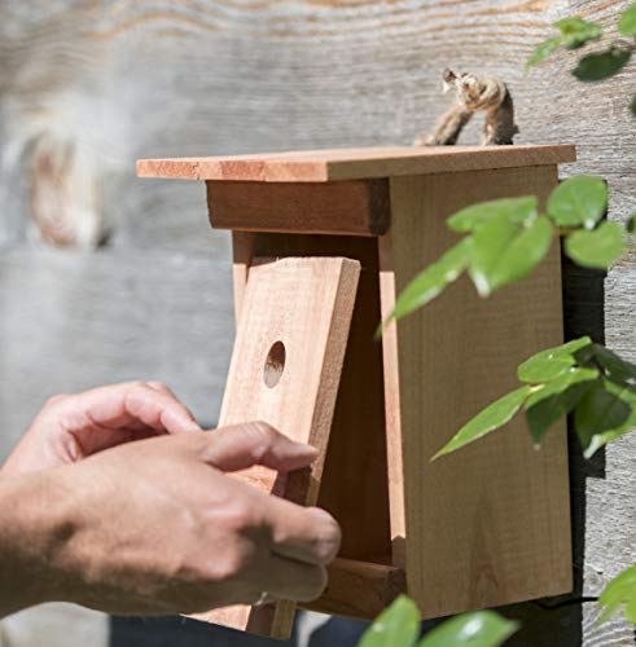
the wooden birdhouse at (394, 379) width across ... 0.153 m
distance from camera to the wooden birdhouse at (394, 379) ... 0.850 m
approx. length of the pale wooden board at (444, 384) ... 0.188 m
